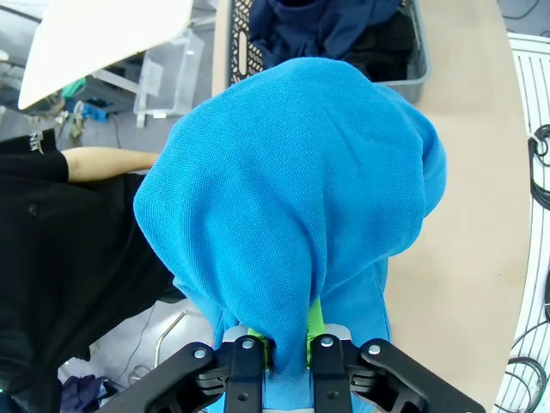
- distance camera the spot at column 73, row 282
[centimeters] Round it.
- It's roughly 49 cm from the lens.
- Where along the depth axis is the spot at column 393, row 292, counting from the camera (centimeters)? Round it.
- Maybe 48 cm.
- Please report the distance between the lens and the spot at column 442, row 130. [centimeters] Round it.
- It's about 44 cm away.
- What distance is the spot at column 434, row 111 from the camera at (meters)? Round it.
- The depth is 0.45 m.
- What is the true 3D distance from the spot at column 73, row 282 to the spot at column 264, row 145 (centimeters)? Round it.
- Straight line: 57 cm.
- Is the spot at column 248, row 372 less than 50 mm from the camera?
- No
